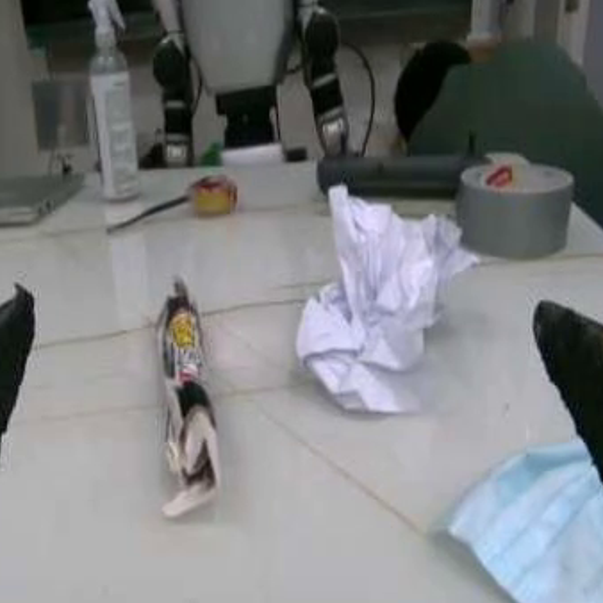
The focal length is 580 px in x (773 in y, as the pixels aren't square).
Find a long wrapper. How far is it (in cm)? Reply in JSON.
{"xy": [186, 389], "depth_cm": 34.8}
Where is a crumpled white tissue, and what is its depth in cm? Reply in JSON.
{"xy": [379, 309], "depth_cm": 43.1}
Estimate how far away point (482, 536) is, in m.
0.269
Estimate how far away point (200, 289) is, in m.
0.556
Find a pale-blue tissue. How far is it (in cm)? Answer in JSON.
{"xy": [546, 557], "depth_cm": 26.4}
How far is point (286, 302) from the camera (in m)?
0.519
